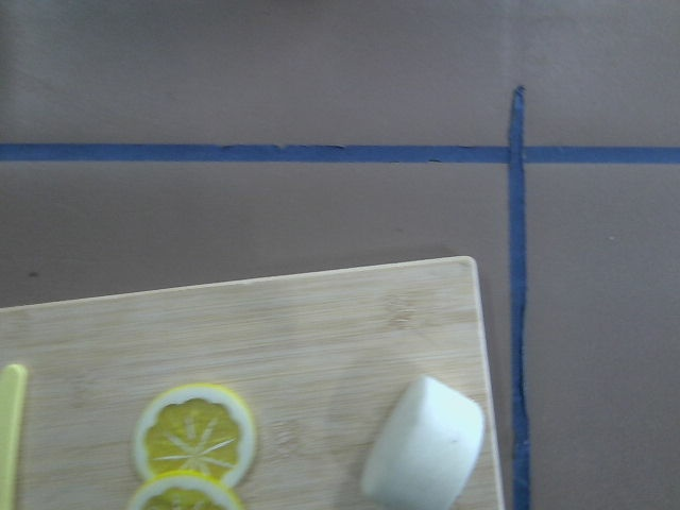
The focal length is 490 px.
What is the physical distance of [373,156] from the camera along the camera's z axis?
0.277 metres

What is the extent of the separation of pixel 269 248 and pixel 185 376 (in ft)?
0.258

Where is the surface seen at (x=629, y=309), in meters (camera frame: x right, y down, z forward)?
(0.163, 0.029, 0.278)

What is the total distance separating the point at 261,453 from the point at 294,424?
0.021m

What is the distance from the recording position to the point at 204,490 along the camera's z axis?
0.237m

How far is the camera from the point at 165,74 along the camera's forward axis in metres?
0.274

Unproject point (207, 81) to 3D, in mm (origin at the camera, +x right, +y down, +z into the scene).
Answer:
(-74, -98, 275)

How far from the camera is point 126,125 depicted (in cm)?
27.1

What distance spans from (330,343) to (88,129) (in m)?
0.176

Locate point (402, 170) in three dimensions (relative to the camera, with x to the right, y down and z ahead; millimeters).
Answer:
(35, -49, 277)

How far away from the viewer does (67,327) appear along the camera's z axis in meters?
0.248

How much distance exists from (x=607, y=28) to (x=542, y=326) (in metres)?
0.180

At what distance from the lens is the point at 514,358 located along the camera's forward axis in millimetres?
272

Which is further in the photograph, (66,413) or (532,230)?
(532,230)

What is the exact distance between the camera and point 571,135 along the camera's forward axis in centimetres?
28.4

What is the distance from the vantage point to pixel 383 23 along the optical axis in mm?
282

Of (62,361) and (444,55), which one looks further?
(444,55)

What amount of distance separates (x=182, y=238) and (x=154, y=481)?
12.2 cm

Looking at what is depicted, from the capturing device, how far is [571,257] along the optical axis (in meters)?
0.278

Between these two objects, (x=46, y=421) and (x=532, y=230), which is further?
(x=532, y=230)

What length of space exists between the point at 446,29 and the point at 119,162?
19.8 centimetres
